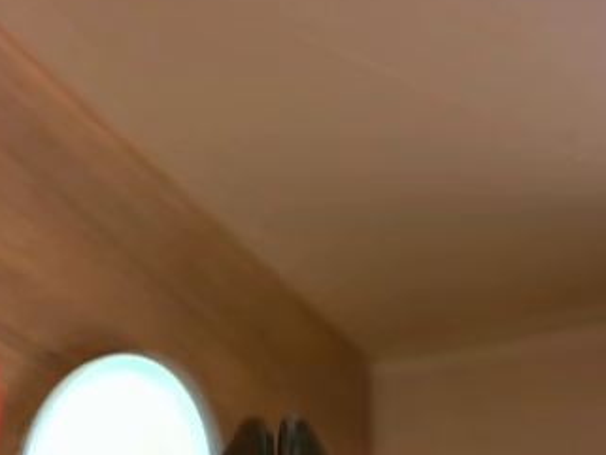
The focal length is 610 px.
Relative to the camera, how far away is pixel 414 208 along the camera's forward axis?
2.054 feet

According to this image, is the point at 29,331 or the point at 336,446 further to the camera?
the point at 336,446

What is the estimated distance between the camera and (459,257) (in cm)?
68.9

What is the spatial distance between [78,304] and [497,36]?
1.240ft

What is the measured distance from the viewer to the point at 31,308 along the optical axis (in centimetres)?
43.4

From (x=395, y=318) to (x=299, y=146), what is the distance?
336 millimetres

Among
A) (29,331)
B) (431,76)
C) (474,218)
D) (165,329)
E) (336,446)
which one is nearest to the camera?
(29,331)

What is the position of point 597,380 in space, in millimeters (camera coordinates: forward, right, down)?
(738, 346, 180)

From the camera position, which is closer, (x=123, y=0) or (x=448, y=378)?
(x=123, y=0)

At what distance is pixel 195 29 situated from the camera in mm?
469

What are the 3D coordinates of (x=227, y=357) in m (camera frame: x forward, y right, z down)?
(0.624, -0.077, 0.132)

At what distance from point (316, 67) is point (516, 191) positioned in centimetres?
23.9

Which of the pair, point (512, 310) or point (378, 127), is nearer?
point (378, 127)

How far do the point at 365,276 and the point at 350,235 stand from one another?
0.09m

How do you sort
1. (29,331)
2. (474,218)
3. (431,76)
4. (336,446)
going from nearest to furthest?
(29,331) → (431,76) → (474,218) → (336,446)

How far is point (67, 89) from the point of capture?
1.724ft

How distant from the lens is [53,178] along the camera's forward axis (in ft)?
1.60

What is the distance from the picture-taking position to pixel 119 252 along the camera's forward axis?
0.53 meters

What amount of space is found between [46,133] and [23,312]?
0.15 meters

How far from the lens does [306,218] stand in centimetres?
65.1

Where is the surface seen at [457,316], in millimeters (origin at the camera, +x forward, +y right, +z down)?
(794, 197, 113)

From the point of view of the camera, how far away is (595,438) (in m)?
0.71

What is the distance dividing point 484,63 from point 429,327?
17.12 inches
